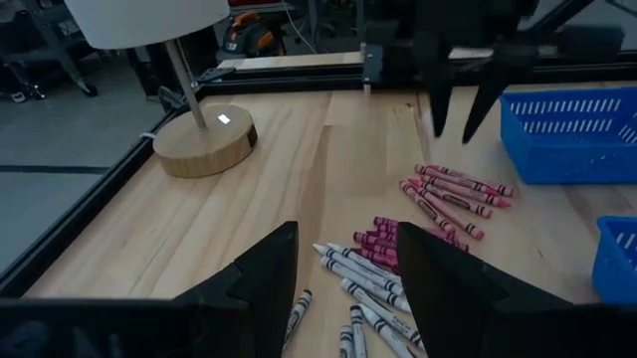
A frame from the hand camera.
gap between jaw tips and the silvery crayon at (354,309)?
1) 175.4 cm
2) 79.8 cm
3) 36.3 cm
4) 16.5 cm
4)
gap between jaw tips and the silvery-grey crayon at (396,322)?
1) 16.2 cm
2) 7.7 cm
1)
